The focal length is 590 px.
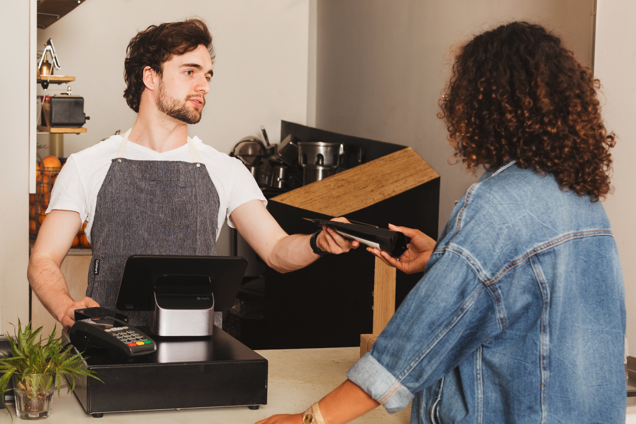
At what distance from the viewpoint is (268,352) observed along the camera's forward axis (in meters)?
1.60

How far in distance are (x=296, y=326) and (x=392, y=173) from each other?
0.92 meters

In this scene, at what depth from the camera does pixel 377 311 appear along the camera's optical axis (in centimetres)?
236

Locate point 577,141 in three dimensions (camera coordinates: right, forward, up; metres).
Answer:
(0.36, 0.82, 0.10)

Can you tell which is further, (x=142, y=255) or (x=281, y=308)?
(x=281, y=308)

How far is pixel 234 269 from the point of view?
1245mm

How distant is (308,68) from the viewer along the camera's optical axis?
5.12m

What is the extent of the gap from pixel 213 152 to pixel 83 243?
1.54m

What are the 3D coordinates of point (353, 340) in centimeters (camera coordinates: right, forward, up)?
(17, 278, -60)

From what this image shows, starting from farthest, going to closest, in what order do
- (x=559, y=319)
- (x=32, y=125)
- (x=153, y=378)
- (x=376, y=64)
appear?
1. (x=376, y=64)
2. (x=32, y=125)
3. (x=153, y=378)
4. (x=559, y=319)

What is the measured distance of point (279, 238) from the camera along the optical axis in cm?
172

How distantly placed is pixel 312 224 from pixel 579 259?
6.54ft

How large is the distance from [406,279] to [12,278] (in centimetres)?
179

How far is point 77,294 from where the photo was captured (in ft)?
9.82

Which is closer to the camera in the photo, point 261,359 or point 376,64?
point 261,359

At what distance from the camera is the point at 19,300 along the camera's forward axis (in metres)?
2.64

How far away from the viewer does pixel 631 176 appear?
1.44 meters

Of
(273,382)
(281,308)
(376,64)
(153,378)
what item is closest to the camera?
(153,378)

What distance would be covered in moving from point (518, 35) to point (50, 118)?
2.77 meters

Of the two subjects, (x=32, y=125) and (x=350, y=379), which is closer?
(x=350, y=379)

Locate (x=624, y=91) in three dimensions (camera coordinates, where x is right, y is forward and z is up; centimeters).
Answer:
(75, 145, 29)

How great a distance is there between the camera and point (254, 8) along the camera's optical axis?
194 inches

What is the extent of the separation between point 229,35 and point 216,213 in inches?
136
